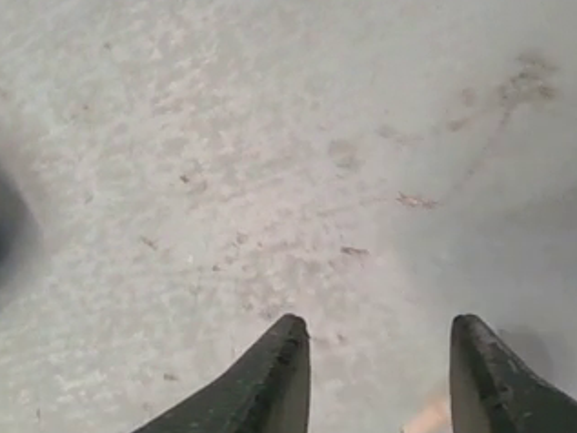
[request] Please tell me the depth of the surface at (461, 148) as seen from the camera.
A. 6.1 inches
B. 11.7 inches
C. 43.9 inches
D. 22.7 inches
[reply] A
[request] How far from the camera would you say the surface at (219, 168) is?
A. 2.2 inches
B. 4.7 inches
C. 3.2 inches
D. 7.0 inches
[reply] D
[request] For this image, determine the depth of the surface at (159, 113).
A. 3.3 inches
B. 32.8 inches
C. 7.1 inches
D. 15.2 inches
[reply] C
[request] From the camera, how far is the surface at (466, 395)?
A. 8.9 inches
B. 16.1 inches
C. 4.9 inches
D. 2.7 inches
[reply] C
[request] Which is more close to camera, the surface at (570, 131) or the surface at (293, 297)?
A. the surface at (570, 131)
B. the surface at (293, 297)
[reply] A
